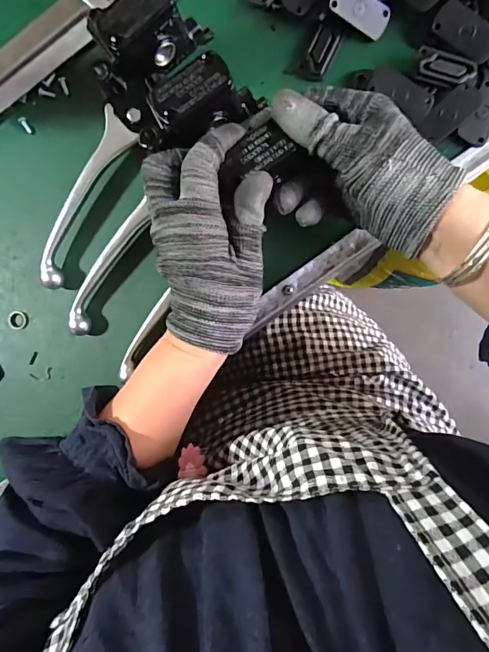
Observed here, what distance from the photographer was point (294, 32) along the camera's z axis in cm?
33.0

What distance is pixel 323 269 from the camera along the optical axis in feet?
1.108

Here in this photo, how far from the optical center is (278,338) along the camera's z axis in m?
0.466

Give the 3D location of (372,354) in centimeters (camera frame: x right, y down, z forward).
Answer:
(13.7, 3.1, 45.6)

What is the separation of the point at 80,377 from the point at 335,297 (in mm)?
305

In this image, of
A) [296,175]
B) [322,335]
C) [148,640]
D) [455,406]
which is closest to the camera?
[148,640]

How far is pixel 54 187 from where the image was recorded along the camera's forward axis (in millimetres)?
363

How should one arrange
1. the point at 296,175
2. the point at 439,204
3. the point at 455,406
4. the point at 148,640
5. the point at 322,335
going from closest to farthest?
the point at 148,640
the point at 439,204
the point at 296,175
the point at 322,335
the point at 455,406

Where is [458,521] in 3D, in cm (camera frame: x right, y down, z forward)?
(9.0, 8.3, 18.0)

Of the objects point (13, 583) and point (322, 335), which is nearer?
point (13, 583)

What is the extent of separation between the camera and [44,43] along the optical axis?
345mm

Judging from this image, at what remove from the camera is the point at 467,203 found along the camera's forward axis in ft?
0.784

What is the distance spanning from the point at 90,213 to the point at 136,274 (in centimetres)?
6.1

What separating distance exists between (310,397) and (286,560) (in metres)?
0.214

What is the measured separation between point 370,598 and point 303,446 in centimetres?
8.4

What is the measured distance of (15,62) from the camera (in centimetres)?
34.9

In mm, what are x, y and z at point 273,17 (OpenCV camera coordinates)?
(23, -241, 331)

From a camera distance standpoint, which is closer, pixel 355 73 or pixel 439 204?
pixel 439 204

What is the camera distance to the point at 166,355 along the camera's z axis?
0.965 feet

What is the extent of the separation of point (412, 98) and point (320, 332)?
0.794 feet

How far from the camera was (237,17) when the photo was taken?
33.3 centimetres

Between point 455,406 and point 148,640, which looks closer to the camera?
point 148,640

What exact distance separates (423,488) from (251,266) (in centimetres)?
15.7
